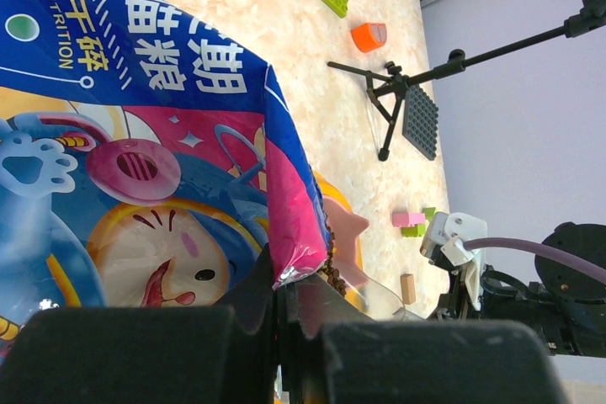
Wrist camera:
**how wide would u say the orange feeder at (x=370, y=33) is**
~0.057 meters

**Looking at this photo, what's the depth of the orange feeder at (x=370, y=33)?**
~0.583 meters

